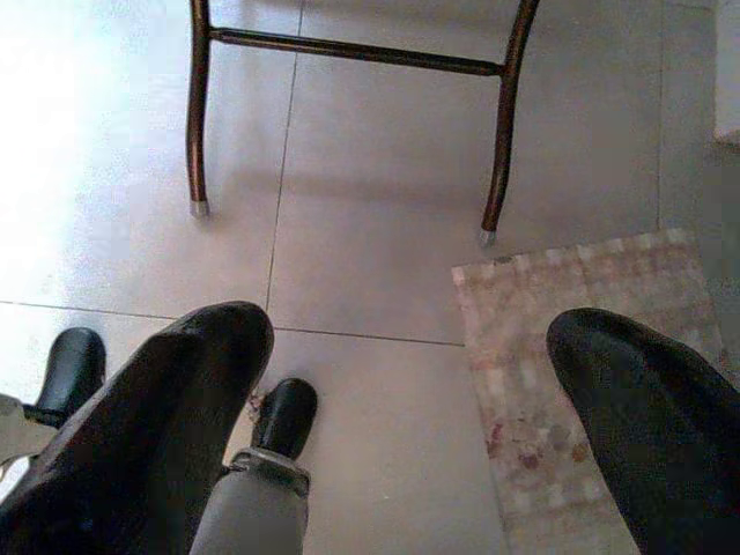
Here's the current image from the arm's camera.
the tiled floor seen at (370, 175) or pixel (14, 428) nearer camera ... pixel (14, 428)
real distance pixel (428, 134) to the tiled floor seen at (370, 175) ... 10.3cm
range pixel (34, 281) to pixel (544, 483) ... 75.0cm
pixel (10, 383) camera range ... 59.9cm
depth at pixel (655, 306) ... 68.1cm
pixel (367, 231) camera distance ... 65.4cm
